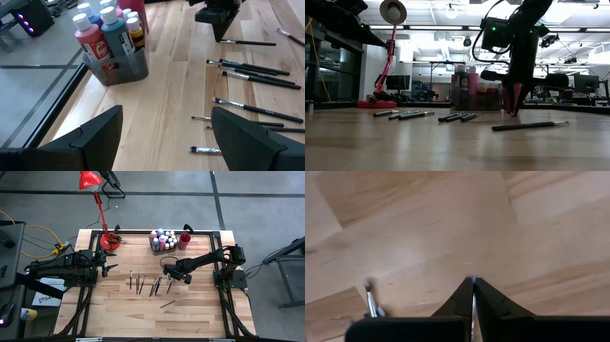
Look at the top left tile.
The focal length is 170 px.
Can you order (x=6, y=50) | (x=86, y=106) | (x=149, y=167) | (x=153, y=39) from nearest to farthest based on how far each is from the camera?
(x=149, y=167)
(x=86, y=106)
(x=153, y=39)
(x=6, y=50)

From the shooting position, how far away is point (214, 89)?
1.143ft

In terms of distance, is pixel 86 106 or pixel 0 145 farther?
pixel 0 145

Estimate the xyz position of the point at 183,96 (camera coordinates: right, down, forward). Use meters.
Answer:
(0.063, 0.023, 0.352)

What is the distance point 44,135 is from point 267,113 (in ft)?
1.420

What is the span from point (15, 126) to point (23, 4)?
2.240 meters

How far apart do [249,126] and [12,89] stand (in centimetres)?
264.9

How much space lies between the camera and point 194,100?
13.43 inches

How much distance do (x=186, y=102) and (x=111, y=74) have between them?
17.8cm

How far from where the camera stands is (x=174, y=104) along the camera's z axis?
34.6cm

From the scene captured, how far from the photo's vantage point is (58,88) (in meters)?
1.871

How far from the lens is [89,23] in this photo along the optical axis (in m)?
0.333

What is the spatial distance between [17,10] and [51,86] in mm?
1768

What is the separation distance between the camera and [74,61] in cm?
221.1

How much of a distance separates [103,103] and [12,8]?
3443 mm

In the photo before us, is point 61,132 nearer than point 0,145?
Yes

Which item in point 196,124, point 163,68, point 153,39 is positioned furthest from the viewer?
point 153,39

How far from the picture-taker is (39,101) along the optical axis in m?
1.798

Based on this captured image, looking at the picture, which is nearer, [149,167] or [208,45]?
[149,167]

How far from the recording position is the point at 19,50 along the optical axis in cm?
280.6

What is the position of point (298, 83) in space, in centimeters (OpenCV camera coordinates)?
(26.8, -0.4, 31.5)

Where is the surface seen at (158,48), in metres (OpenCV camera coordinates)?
(0.016, -0.104, 0.489)

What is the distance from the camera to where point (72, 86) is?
1.447 ft
